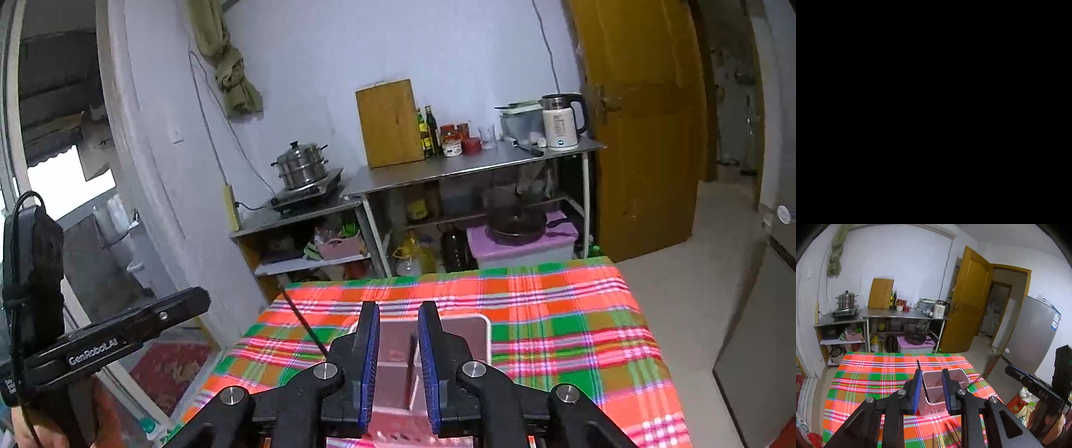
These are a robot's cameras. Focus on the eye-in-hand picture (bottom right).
The range from the camera to the plaid tablecloth at pixel (868,379) is 1.2 ft.
The range from the camera to the spot at (900,264) is 3.8 ft.
The distance from the camera to the pale pink divided utensil holder at pixel (962,375) comes out to 1.1 ft.
